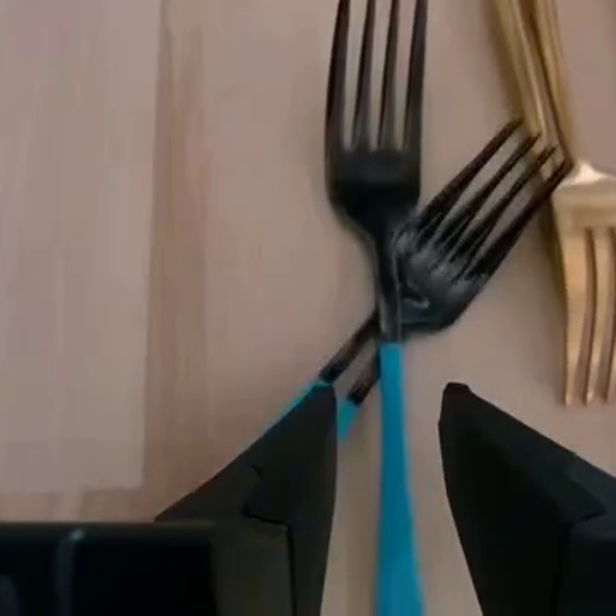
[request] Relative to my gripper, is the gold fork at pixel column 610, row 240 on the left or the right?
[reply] My answer: right.
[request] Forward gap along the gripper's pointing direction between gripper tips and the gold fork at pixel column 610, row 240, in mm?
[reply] Approx. 35 millimeters.
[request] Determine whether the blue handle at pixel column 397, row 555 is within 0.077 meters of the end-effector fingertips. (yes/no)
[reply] Yes.
